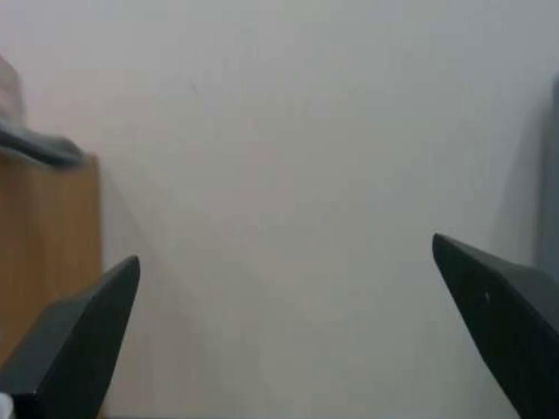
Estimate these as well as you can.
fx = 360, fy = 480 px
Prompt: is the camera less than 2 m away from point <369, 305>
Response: yes

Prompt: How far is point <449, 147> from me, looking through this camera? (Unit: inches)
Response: roughly 27.5 in

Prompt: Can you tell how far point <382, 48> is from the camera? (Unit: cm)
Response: roughly 68.3 cm

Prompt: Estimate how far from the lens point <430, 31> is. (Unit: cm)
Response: roughly 68.5 cm

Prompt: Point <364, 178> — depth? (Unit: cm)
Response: roughly 69.3 cm

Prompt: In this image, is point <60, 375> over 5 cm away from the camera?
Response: yes

